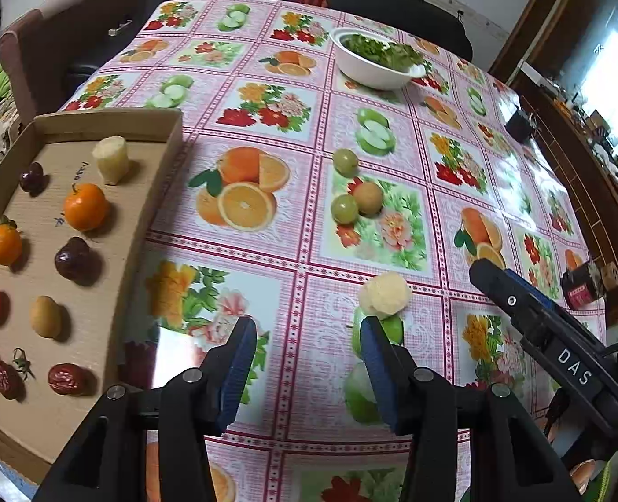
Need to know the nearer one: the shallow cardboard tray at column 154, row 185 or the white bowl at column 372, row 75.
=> shallow cardboard tray
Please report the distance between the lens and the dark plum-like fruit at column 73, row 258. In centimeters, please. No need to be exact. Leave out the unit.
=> 13
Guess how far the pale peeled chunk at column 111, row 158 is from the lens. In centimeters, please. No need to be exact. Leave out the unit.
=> 16
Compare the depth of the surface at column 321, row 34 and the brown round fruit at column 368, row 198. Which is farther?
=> surface at column 321, row 34
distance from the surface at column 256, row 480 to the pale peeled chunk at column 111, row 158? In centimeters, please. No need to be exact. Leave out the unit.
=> 25
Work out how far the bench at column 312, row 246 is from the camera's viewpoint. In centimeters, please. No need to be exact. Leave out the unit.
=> 20
